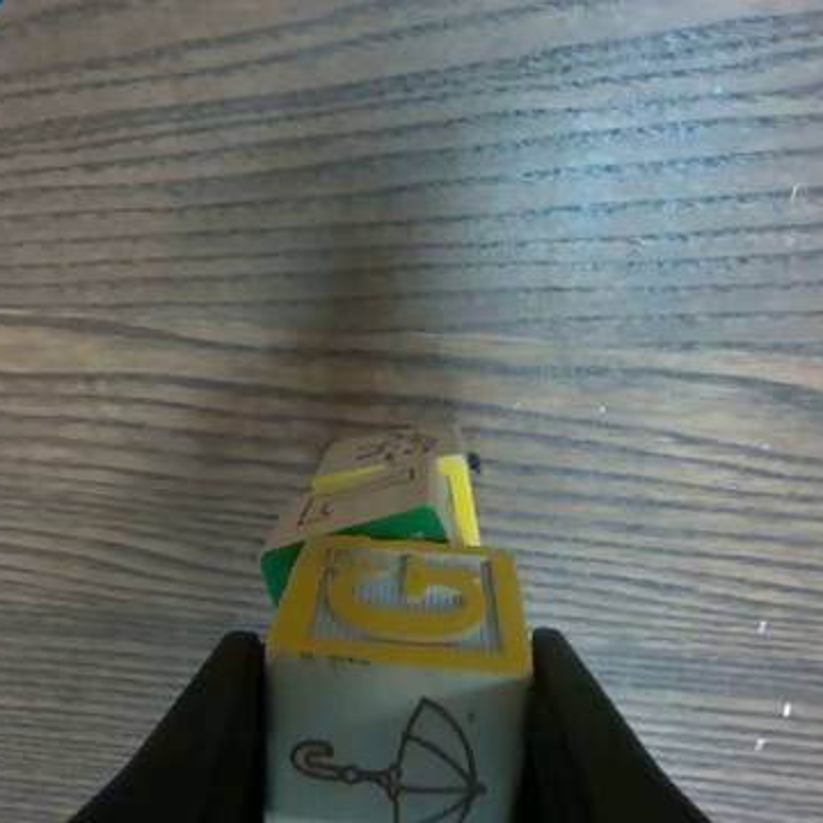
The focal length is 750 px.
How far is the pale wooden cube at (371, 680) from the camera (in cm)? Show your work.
Actual span ~ 2.9 cm
Endpoints: (268, 680), (531, 680)
Apparent span = 531 - 268 = 263 px
Depth = focal length * actual span / apparent span = 750 * 2.9 / 263 = 8.3 cm
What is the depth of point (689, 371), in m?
0.164
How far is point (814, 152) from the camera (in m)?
0.154
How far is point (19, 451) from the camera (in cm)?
17.8
